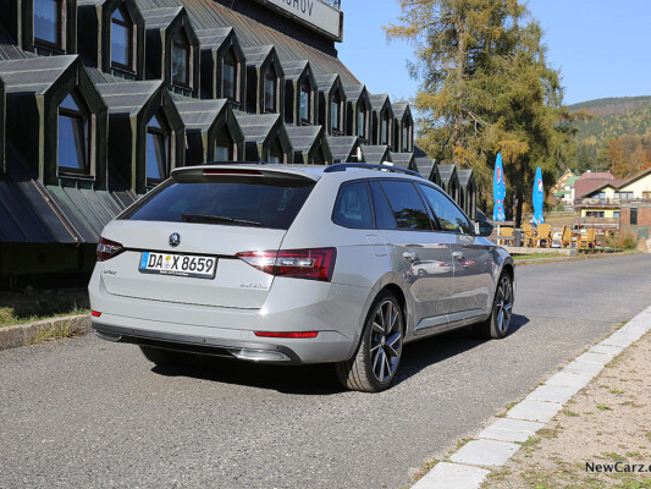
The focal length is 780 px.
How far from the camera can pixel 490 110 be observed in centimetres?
4620

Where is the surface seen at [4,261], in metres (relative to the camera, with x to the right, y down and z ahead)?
(-5.65, 0.29, 13.61)

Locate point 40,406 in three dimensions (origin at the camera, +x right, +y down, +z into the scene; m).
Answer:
(-1.90, 1.08, 5.16)

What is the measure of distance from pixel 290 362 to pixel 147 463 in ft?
4.41

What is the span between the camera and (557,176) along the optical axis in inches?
2175

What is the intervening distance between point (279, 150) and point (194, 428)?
68.6 feet

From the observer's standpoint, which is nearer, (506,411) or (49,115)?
(506,411)

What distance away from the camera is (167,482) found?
12.2 feet

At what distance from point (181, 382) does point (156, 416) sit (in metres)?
1.01

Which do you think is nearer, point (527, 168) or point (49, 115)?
point (49, 115)

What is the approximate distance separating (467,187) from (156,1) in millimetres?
23200

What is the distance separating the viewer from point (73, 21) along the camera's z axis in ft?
61.1

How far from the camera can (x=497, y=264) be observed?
28.0ft

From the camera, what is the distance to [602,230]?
51.6 m

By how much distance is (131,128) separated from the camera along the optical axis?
1758 cm

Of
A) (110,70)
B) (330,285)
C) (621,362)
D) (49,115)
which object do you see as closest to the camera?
(330,285)

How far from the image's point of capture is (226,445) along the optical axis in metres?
4.35

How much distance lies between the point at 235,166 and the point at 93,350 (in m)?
2.88

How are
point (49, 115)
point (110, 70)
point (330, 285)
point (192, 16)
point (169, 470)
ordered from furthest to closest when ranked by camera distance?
point (192, 16) → point (110, 70) → point (49, 115) → point (330, 285) → point (169, 470)

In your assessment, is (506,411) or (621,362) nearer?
(506,411)

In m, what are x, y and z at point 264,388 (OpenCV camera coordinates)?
(-0.46, 1.08, 5.86)

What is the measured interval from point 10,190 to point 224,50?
43.5ft

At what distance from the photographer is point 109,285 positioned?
5.51 metres
